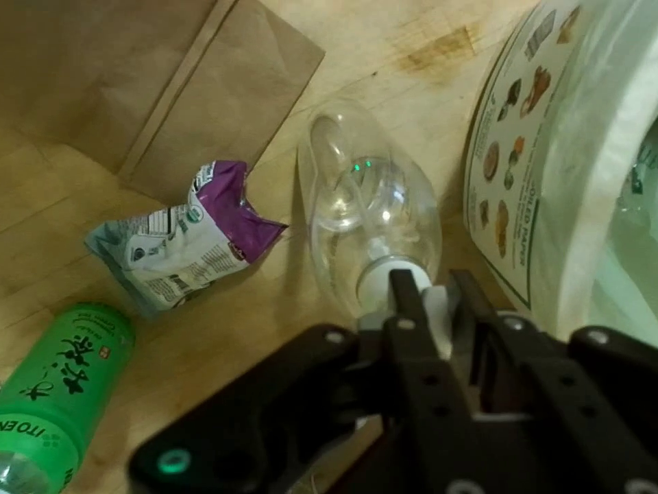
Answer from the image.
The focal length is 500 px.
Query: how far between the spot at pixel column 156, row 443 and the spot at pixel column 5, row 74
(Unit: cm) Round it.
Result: Approx. 37 centimetres
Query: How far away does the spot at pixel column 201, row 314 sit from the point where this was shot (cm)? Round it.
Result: Approx. 44 centimetres
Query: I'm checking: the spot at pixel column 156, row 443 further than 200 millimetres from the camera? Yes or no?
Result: No
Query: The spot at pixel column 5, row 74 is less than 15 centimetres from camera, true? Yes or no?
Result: No
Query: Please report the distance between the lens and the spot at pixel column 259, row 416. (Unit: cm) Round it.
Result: Approx. 9 centimetres
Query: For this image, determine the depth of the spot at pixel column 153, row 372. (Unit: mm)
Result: Approx. 460 millimetres
